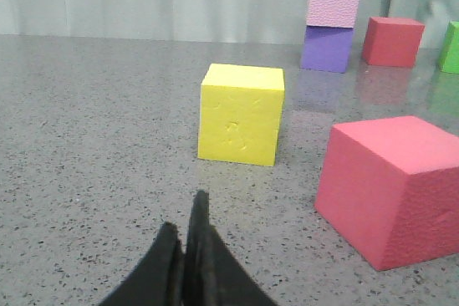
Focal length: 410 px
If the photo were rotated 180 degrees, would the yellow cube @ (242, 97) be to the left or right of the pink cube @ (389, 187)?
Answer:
Right
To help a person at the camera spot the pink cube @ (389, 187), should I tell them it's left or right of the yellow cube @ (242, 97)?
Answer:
Right
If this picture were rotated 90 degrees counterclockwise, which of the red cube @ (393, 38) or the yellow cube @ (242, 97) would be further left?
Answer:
The red cube
